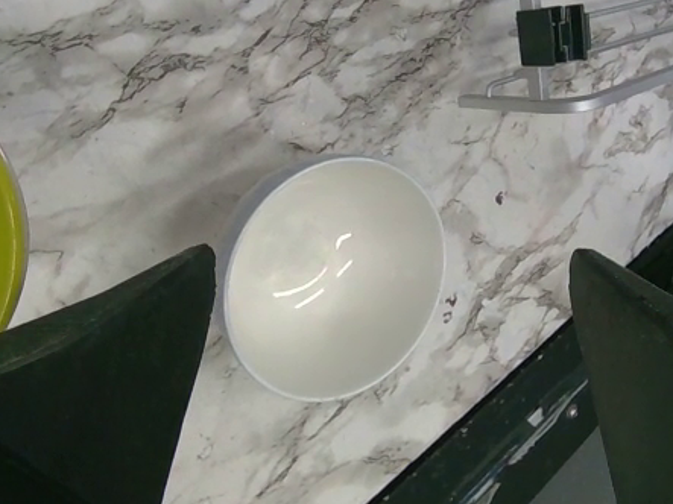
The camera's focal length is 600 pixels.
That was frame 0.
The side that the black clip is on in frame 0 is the right.
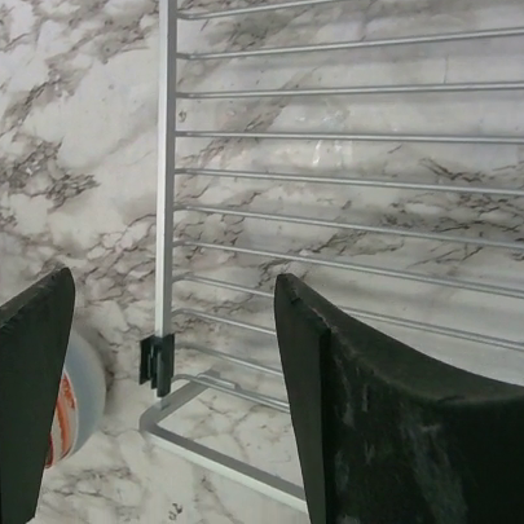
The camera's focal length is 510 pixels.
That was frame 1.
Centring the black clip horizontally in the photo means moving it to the right.
